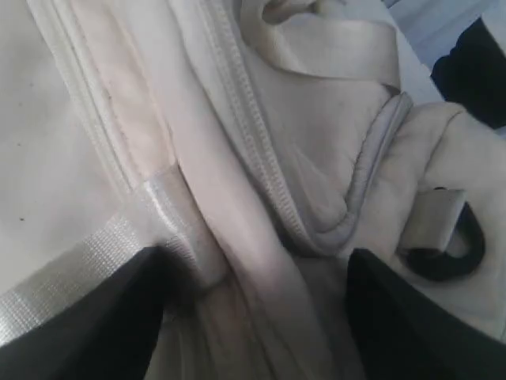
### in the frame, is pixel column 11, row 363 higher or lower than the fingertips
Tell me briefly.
In the frame, pixel column 11, row 363 appears lower than the fingertips.

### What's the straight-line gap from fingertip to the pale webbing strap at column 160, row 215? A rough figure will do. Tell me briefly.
Straight-line range from the fingertips to the pale webbing strap at column 160, row 215: 3 cm.

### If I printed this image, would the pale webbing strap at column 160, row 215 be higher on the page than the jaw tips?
Yes.

